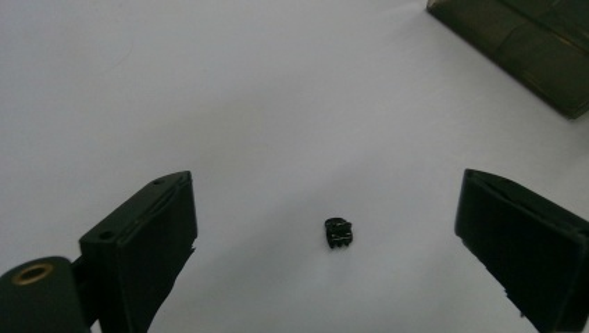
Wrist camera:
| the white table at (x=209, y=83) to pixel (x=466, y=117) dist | 16.3 cm. |
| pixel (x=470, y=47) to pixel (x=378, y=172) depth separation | 5.7 cm. |
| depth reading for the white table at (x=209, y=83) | 19.0 cm. |
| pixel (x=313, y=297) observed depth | 13.2 cm. |
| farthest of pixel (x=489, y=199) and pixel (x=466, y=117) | Pixel (x=466, y=117). |
